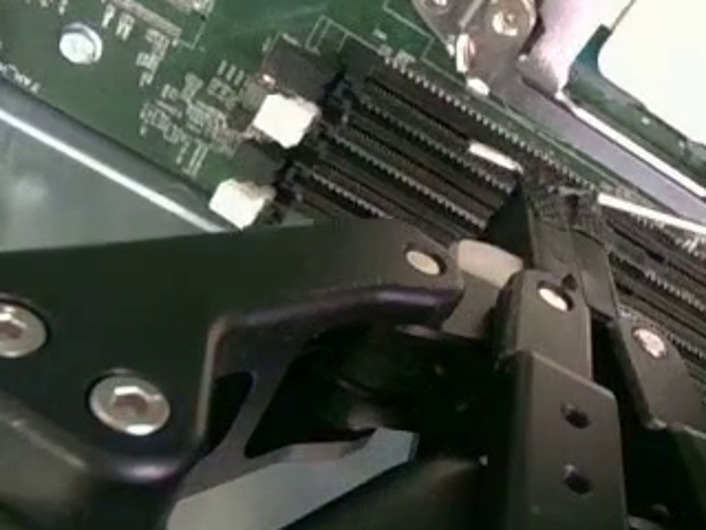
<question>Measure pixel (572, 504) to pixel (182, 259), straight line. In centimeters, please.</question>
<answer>About 5 centimeters.</answer>
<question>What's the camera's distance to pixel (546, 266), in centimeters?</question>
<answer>Depth: 13 centimeters.</answer>
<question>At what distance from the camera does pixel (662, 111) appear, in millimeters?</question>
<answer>Somewhere near 151 millimeters.</answer>
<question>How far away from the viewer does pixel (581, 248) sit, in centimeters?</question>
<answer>Somewhere near 14 centimeters.</answer>
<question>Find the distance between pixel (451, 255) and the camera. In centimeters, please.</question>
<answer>It's 12 centimeters away.</answer>
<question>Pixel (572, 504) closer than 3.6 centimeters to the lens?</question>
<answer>No.</answer>
